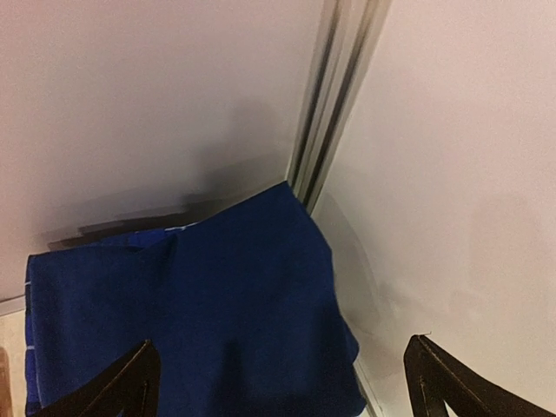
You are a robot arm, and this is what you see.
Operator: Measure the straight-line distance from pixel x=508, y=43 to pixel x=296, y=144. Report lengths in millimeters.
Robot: Looks like 214 millimeters.
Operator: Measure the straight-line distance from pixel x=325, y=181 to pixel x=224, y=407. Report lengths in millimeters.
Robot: Looks like 239 millimeters.
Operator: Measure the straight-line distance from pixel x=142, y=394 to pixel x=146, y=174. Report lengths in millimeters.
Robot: Looks like 192 millimeters.
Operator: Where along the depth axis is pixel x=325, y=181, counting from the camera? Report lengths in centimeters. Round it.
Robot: It's 32 centimeters away.
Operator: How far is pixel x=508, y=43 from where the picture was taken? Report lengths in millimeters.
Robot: Roughly 91 millimeters from the viewpoint.
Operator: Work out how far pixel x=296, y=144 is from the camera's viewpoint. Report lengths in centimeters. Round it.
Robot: 29 centimeters or so.
